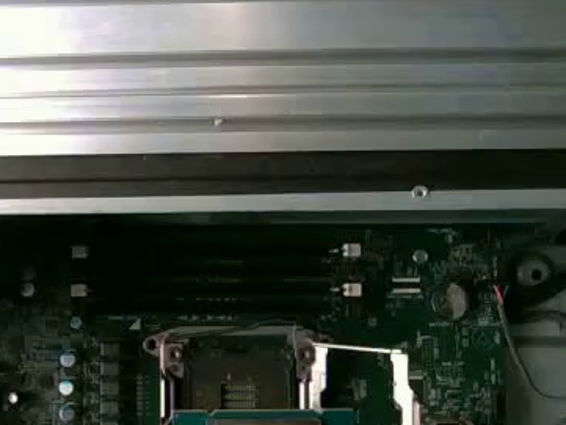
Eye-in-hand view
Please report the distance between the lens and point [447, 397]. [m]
0.338
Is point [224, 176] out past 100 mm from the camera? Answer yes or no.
yes
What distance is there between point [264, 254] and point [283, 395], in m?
0.076
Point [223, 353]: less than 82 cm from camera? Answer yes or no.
yes
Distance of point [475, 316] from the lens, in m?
0.344
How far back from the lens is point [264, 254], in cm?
33.8
